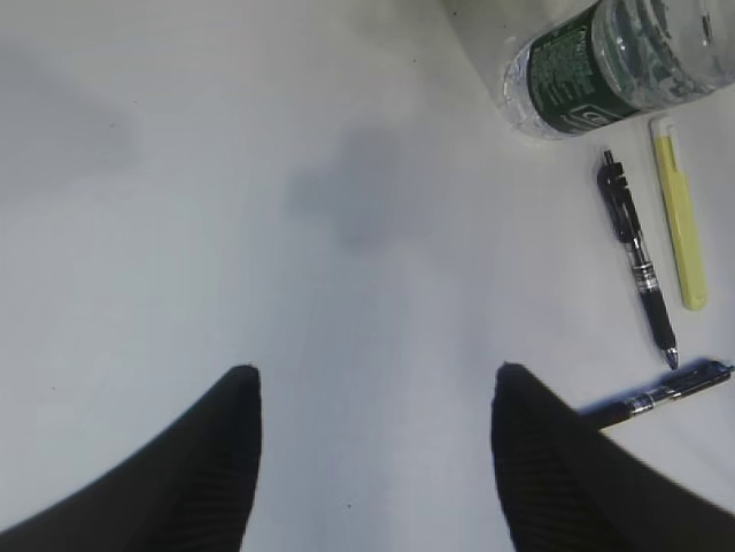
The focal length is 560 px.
### With respect to the picture, does the bottle at (596, 68) head down or up to reach the pen at (637, 270)?
down

### The pen at (637, 270) to the right of the gripper? True or false?
true

### Looking at the image, are the gripper's fingertips to the left or to the right of the bottle at (596, 68)?
left

